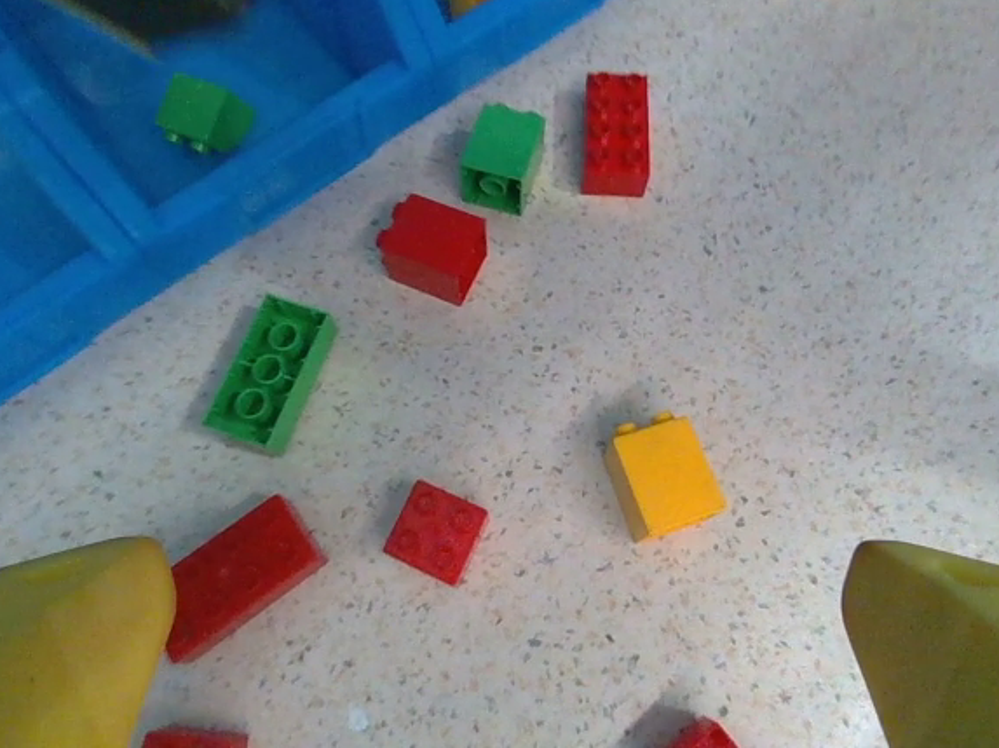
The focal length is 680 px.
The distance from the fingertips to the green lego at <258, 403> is twenty-two centimetres.
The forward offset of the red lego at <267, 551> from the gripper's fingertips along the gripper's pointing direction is thirteen centimetres.
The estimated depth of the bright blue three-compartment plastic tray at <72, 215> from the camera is twenty-six centimetres.
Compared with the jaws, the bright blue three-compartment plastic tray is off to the left.
